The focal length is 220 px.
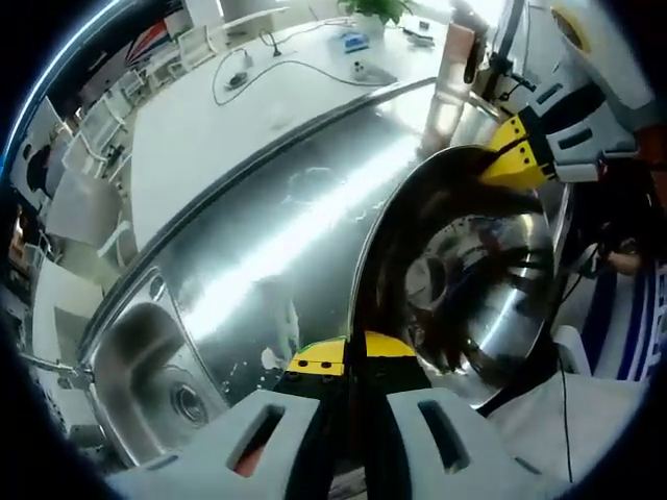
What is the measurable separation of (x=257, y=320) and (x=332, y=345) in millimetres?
155

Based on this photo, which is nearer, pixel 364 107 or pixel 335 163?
pixel 335 163

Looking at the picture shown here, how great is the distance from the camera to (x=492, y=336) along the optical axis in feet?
0.486

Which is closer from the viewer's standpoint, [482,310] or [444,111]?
[482,310]

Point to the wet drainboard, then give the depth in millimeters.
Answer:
(281, 240), 248 millimeters

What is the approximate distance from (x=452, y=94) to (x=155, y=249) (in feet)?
1.953

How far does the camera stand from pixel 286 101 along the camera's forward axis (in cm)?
44.2

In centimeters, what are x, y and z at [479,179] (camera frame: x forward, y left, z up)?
(13.1, -10.0, 4.2)

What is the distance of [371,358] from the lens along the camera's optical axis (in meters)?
0.078

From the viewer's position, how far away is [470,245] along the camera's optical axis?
0.157 metres

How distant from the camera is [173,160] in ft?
1.301

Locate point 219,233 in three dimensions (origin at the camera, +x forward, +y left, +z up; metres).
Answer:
(0.256, 0.158, 0.006)

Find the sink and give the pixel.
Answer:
(156, 366)

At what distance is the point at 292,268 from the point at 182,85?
3.594 feet

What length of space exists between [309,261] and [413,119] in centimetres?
29.6

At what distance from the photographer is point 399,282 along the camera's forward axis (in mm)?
141

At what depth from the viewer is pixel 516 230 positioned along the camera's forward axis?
142mm

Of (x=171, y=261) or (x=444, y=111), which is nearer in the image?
(x=171, y=261)

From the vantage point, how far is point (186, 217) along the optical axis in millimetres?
261
